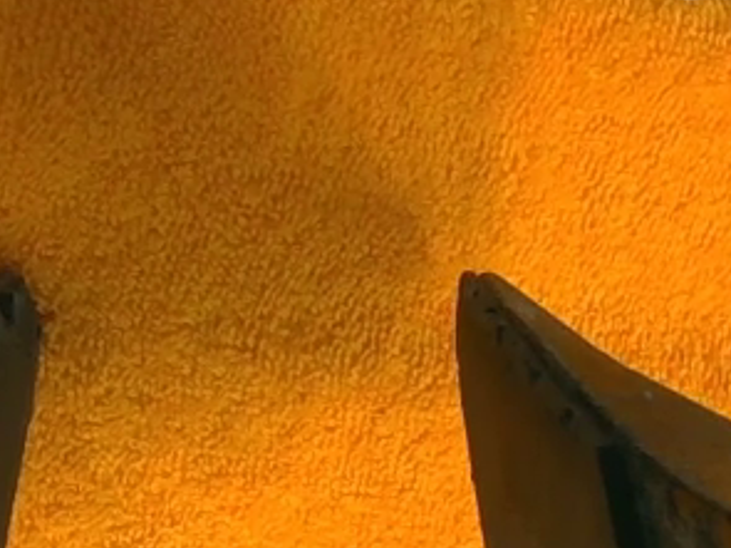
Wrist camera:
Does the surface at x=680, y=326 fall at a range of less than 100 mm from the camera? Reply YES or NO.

NO

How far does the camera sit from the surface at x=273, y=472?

170 mm from the camera.

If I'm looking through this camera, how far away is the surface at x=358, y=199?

Estimated at 156 mm.

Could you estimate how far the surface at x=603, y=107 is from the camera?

I'd say 163 mm.

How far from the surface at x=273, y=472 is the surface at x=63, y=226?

roughly 52 mm

